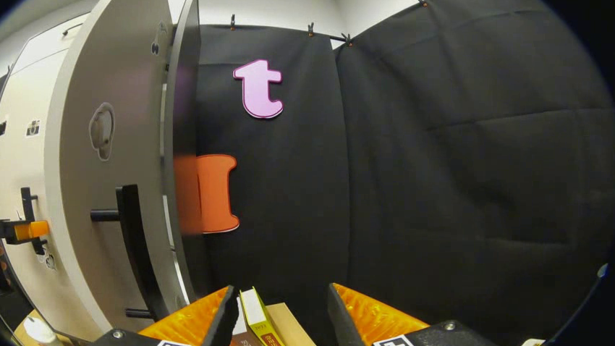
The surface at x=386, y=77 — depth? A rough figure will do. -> around 843 mm
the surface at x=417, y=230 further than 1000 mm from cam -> no
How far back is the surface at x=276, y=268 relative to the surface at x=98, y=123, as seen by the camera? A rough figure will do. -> around 778 mm
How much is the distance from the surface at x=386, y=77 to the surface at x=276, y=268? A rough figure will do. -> around 1019 mm
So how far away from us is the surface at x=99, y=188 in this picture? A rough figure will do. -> around 129 mm
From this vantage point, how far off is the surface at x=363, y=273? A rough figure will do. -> around 932 mm
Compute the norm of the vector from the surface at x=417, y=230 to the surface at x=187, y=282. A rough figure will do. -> around 717 mm
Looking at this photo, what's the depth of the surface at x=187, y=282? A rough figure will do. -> around 338 mm
